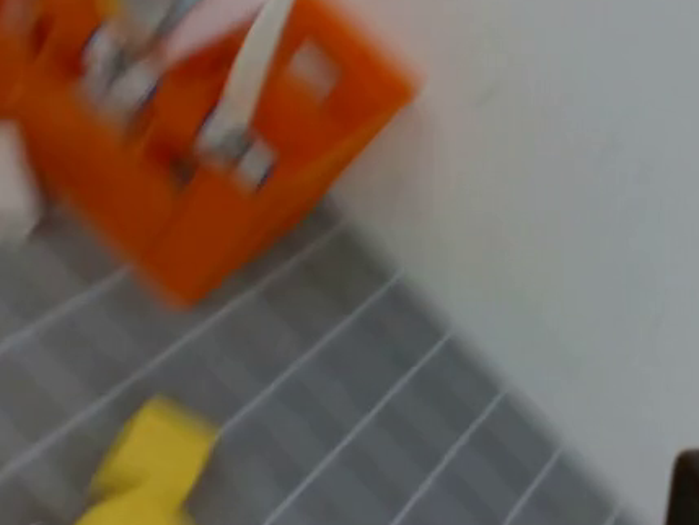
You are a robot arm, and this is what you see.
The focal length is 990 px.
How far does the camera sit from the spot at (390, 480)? The camera is 21.7 inches from the spot at (390, 480).
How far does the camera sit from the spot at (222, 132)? The camera is 18.0 inches from the spot at (222, 132).
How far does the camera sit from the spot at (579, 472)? The camera is 24.8 inches from the spot at (579, 472).
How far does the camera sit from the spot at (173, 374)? The camera is 20.3 inches from the spot at (173, 374).
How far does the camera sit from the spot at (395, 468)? The camera is 21.9 inches from the spot at (395, 468).
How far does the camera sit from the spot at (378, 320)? The camera is 24.2 inches from the spot at (378, 320).
